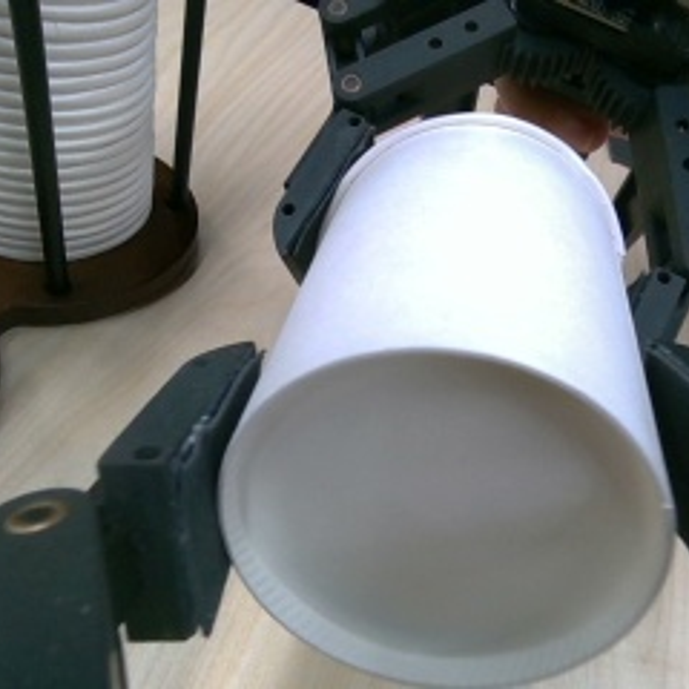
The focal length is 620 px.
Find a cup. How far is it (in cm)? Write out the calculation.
Pixel: (446, 506)
Opposite edges: (229, 448), (640, 369)
Apparent size = √((640 - 229)² + (448 - 369)²) = 419 px
Physical size ≈ 5.2 cm
Distance from the camera = focal length · physical size / apparent size = 620 · 5.2 / 419 = 7.7 cm
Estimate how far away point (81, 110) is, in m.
0.187
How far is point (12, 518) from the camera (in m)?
0.066
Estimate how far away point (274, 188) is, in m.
0.305
